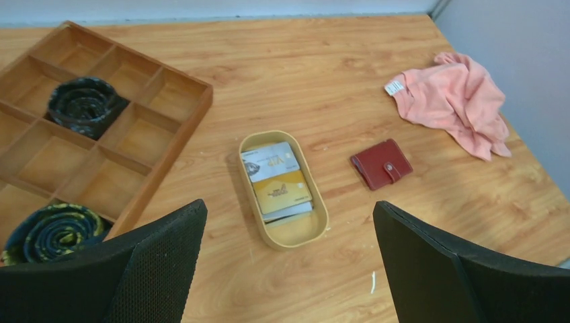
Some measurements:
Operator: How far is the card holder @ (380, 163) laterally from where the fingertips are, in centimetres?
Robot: 16.5 centimetres to the right.
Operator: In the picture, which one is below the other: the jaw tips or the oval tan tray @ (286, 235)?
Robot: The oval tan tray @ (286, 235).
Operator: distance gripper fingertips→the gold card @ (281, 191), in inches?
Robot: About 12.3 inches.
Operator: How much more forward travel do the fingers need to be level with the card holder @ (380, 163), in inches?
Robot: About 10.7 inches.
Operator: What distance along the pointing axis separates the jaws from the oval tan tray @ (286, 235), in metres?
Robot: About 0.122 metres.
